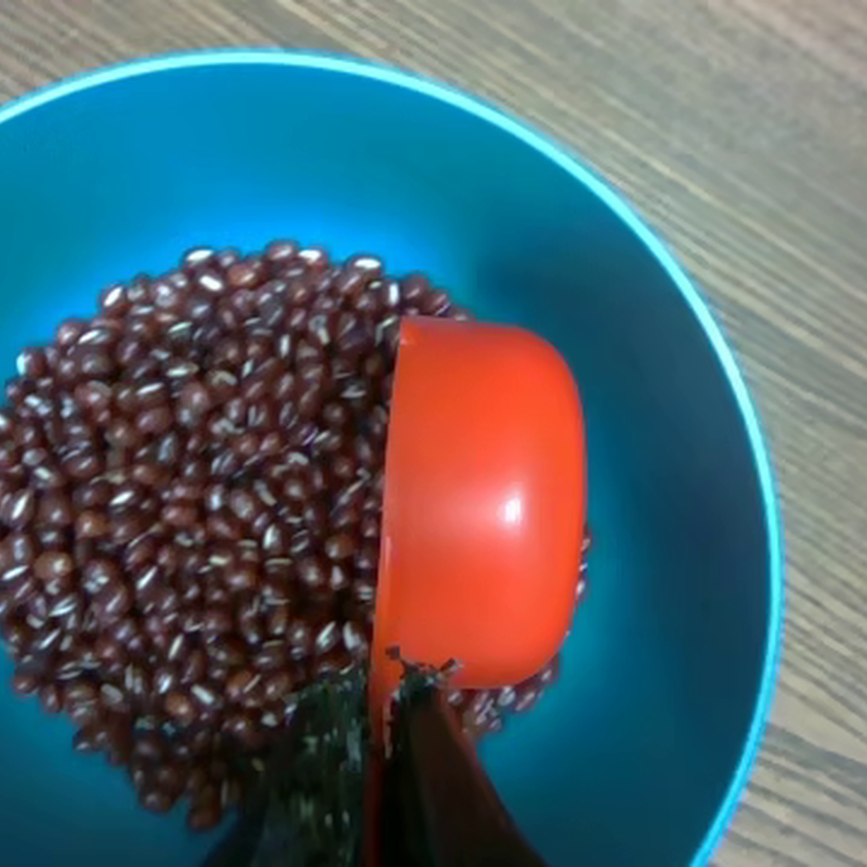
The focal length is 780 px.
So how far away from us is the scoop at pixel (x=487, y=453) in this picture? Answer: 4.2in.
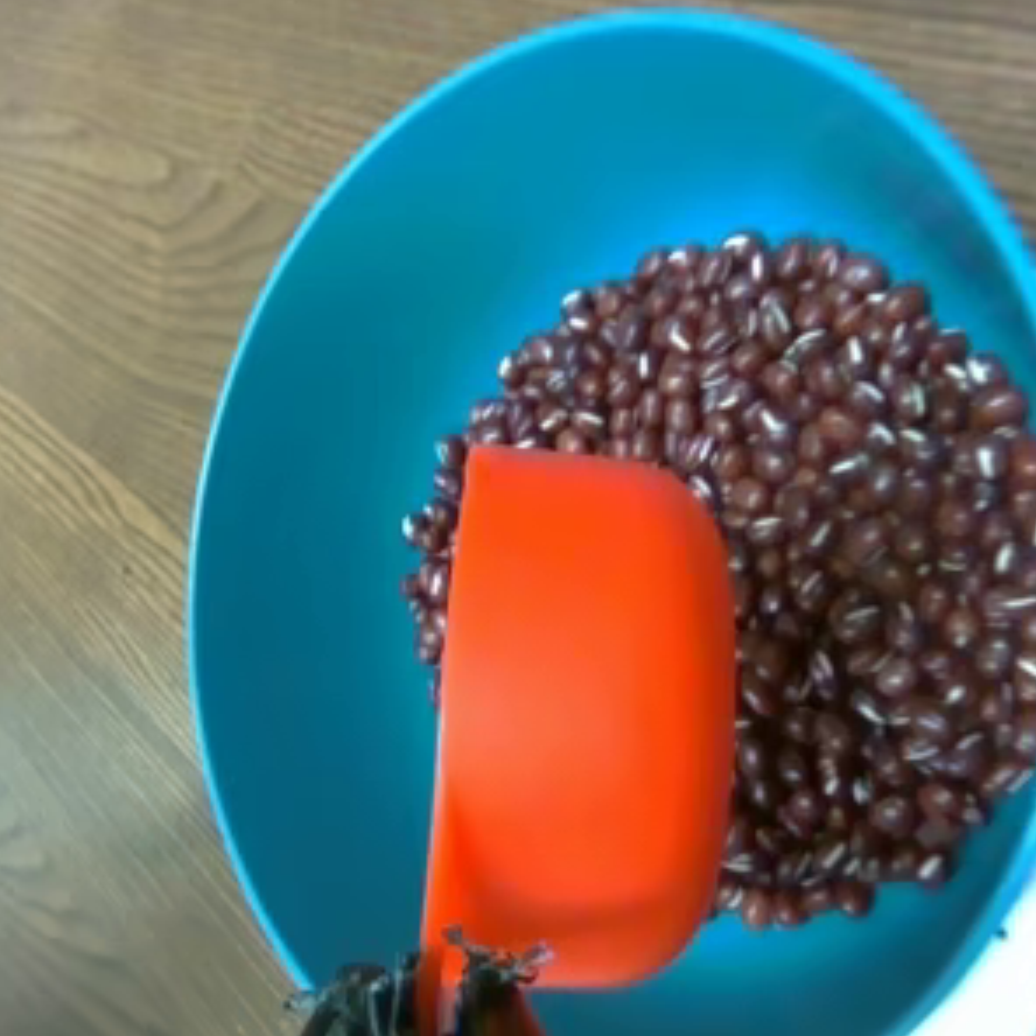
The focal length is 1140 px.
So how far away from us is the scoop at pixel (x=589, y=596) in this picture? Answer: 4.6in.
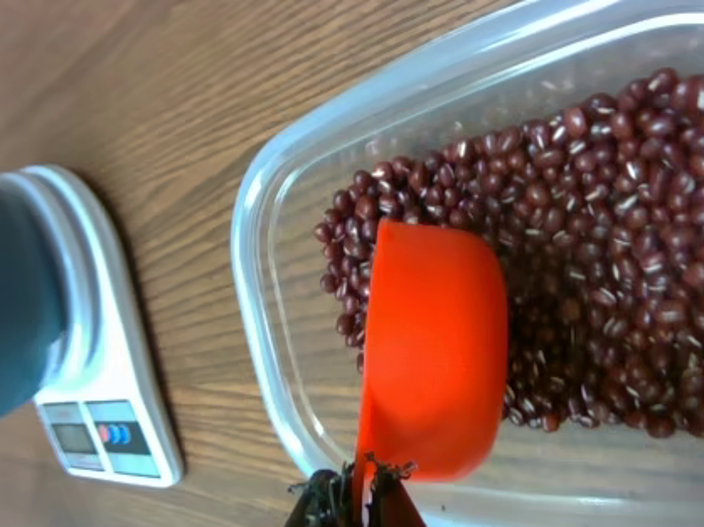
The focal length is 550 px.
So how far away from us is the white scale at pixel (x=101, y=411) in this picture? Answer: 14.2in.
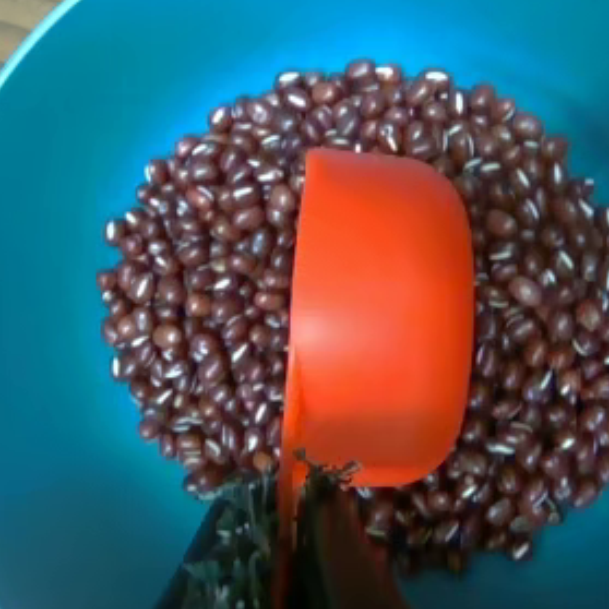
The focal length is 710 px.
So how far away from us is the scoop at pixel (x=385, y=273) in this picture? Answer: 4.3in.
